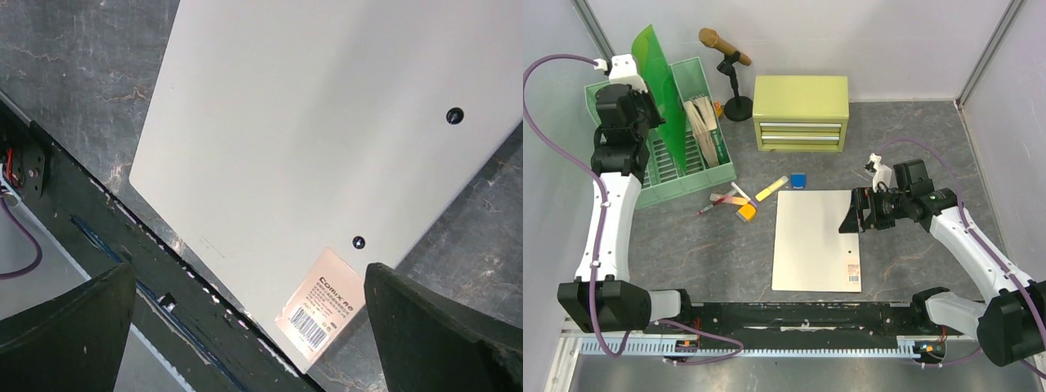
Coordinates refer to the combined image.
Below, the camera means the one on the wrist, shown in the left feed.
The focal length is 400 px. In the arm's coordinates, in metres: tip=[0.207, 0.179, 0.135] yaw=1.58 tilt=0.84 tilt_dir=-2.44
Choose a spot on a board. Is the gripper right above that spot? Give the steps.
Board: at (364, 121)
Spot straight below the gripper: (362, 210)
Gap right in the image ~ -0.004 m
Gap up in the image ~ 0.051 m
Image right, in the arm's axes = (cos(yaw), sin(yaw)) = (cos(1.58), sin(1.58)) = (-0.009, 1.000)
Image up, in the arm's axes = (-sin(yaw), cos(yaw)) = (-1.000, -0.009)
Move = gap right * image right + gap up * image up = -0.004 * (-0.009, 1.000) + 0.051 * (-1.000, -0.009) = (-0.051, -0.004) m
New position = tip + move = (0.207, 0.179) + (-0.051, -0.004) = (0.156, 0.175) m
Length of the move = sqrt((-0.051)**2 + (-0.004)**2) = 0.051 m
Lined up (within 0.02 m)? 0.051 >= 0.02, so no
